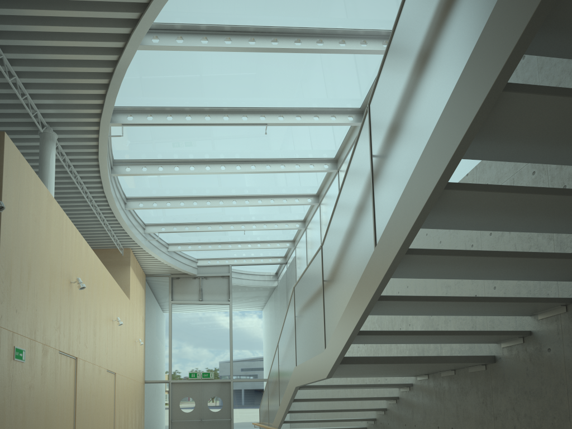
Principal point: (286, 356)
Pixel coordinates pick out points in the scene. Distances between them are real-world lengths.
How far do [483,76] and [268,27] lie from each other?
5.36m

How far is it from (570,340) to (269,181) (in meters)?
8.34

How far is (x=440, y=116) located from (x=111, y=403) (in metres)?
9.64

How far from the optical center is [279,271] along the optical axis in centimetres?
1641

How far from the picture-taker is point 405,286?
6.34 m

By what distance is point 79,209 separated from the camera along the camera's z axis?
1001 cm

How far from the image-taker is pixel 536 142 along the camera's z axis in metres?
2.16

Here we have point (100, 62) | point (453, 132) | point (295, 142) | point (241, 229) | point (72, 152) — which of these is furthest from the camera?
point (241, 229)

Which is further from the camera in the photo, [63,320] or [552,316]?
[63,320]

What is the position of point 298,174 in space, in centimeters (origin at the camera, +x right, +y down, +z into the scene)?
(26, -393, 1026)

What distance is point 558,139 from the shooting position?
84.0 inches

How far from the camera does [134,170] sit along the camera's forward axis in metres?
9.11

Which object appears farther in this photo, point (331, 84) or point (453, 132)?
point (331, 84)

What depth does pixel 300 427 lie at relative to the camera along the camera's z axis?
13924mm

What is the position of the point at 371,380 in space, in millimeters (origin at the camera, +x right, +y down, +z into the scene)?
(1394, 383, 7718)

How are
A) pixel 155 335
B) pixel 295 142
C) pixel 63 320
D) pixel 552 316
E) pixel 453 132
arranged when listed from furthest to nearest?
pixel 155 335
pixel 295 142
pixel 63 320
pixel 552 316
pixel 453 132

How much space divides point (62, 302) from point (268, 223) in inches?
286

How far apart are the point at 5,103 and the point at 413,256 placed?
629cm

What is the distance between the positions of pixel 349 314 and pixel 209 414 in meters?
12.6

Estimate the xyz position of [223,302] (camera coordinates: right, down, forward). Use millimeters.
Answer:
(-2093, -1817, 15949)

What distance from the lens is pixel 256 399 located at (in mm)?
15780

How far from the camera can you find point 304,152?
366 inches
